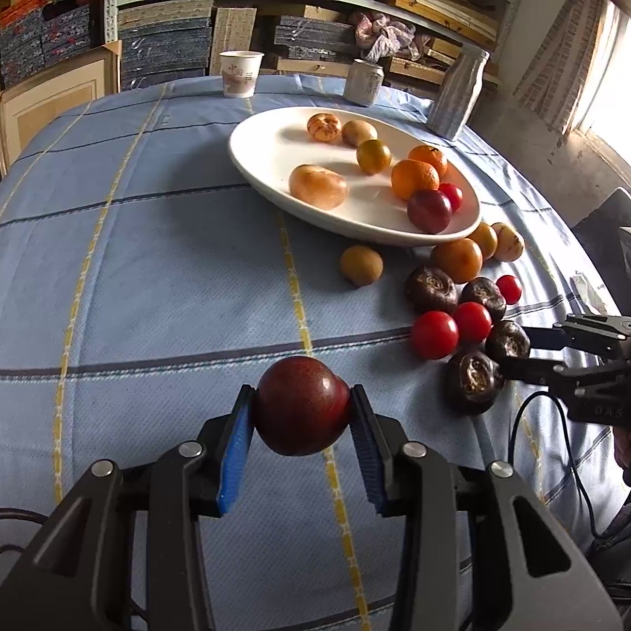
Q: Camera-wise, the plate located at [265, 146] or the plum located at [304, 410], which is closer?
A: plum
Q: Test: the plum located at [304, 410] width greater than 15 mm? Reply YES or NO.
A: YES
